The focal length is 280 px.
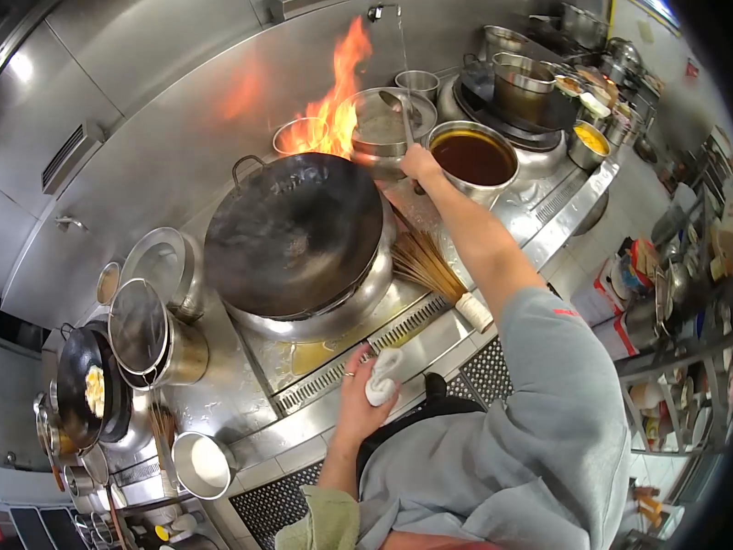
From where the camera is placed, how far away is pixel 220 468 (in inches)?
18.63

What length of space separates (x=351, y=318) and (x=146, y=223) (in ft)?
2.571

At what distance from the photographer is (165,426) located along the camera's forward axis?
564 mm

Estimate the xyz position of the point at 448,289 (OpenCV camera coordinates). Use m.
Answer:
(0.189, 0.034, 0.626)

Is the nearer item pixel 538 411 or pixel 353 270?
pixel 538 411

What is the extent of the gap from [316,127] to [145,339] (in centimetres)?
70.3

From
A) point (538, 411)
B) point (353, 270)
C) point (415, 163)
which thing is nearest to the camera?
point (538, 411)

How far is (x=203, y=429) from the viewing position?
596mm

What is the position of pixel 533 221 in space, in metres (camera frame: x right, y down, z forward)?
(0.514, -0.159, 0.735)

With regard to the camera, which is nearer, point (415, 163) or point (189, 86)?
point (415, 163)

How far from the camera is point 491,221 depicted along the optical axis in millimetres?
366

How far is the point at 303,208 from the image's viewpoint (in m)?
0.711

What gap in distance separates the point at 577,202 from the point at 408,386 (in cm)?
113.7

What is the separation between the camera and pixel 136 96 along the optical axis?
1.776 ft

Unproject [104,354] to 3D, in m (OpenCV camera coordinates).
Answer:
(-0.753, 0.237, 0.525)

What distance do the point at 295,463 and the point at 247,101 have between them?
161.0cm

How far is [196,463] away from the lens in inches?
19.98

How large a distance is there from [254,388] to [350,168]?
60.4cm

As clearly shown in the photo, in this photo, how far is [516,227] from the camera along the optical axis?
28.56 inches

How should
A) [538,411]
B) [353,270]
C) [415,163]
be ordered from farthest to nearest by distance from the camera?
[353,270], [415,163], [538,411]

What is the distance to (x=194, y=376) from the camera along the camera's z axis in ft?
2.045

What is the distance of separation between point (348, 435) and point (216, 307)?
23.53 inches

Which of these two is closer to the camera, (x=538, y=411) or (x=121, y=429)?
(x=538, y=411)
